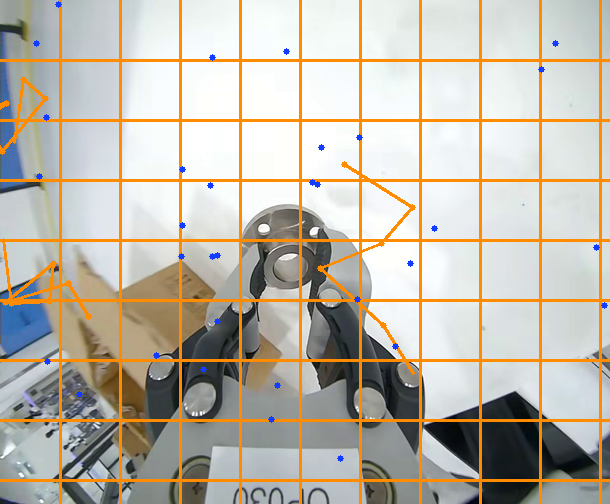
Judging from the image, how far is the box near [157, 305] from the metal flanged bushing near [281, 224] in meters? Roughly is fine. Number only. 0.29
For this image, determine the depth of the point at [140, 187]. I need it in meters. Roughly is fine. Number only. 0.38
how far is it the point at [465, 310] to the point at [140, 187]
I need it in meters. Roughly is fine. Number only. 0.48
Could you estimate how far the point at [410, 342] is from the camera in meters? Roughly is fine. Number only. 0.25
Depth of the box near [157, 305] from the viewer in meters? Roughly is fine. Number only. 0.32
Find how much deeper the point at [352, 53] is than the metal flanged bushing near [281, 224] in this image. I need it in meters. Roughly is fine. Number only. 0.05
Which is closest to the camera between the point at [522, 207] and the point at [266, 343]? point at [522, 207]
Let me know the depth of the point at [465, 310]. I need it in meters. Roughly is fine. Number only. 0.21
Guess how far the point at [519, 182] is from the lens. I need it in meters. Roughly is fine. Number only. 0.16
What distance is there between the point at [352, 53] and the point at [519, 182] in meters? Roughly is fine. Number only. 0.16
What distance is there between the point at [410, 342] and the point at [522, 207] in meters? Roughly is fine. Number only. 0.17
